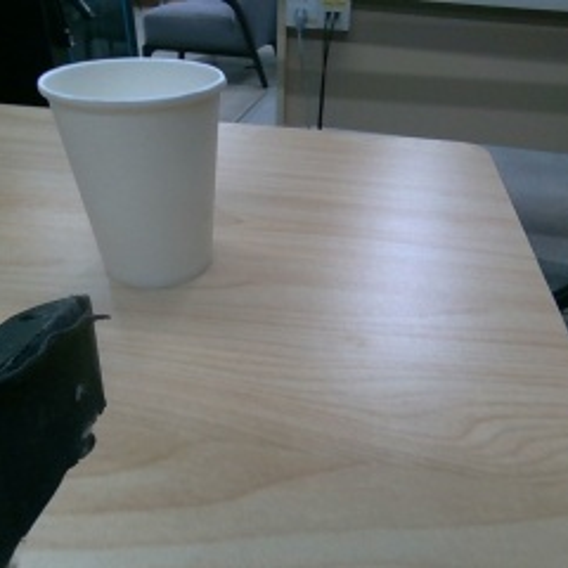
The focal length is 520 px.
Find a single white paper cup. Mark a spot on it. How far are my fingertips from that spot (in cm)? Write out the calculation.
Where the fingertips would meet: at (349, 313), depth ~ 11.2 cm
Single white paper cup: at (136, 166), depth ~ 20.5 cm
Ahead = object depth - fingertip depth = 20.5 - 11.2 = 9.3 cm
Right of the fingertips ~ -7.7 cm
Down from the fingertips ~ -5.3 cm
Total distance = sqrt(ahead**2 + right**2 + down**2) = sqrt(9.3**2 + (-7.7)**2 + (-5.3)**2) = 13.2 cm
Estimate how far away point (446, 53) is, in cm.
136.7
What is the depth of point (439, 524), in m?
0.153
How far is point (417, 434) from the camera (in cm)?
18.1
